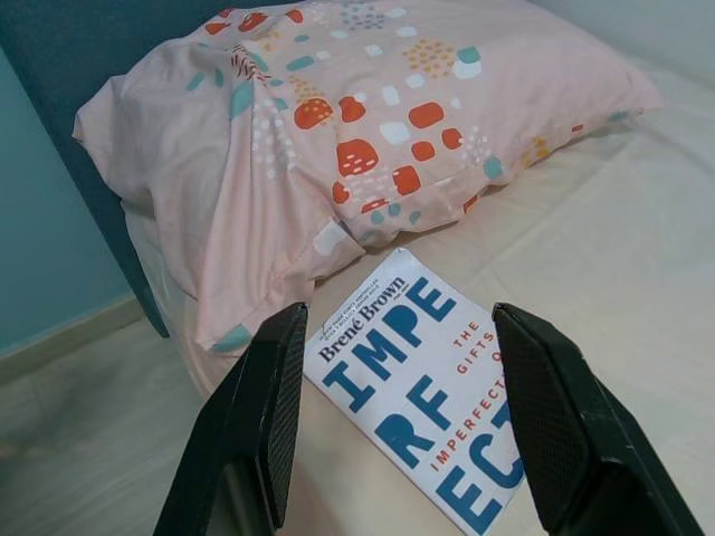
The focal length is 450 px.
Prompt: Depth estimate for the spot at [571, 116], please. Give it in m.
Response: 0.532 m

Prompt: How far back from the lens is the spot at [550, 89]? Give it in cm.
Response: 50.6 cm

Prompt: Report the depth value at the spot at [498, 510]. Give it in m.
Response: 0.323 m

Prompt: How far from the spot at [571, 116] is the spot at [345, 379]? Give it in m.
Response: 0.406 m

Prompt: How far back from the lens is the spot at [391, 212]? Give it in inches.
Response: 16.5 in

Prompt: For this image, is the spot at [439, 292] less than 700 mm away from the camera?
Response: yep

